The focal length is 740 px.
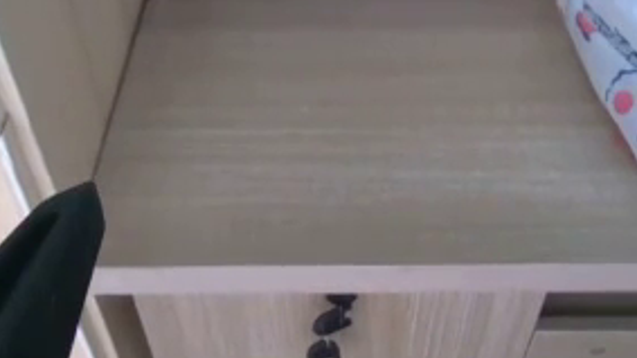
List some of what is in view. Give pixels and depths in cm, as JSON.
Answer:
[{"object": "bench", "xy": [341, 154], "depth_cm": 51.1}]

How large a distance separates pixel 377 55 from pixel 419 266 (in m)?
0.207

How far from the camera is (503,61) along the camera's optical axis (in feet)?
1.914

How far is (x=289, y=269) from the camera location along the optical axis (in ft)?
1.459

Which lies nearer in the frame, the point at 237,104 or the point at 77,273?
the point at 77,273

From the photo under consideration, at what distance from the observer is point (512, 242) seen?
458 millimetres

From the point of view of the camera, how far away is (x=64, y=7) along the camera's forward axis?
447 mm

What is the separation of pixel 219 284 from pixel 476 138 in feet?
0.679

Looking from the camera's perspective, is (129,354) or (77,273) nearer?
(77,273)

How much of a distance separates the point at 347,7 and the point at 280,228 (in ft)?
0.810

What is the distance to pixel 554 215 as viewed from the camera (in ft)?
1.552

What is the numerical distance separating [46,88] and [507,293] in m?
0.311

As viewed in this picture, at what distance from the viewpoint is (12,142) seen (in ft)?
1.267

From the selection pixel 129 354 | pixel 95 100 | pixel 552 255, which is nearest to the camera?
pixel 552 255

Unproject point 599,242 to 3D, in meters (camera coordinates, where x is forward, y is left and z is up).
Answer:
(0.458, -0.175, -0.041)

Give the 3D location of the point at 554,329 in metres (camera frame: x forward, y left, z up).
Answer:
(0.516, -0.167, -0.108)

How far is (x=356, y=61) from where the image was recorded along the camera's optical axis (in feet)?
1.913

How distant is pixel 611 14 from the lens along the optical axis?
50.0cm
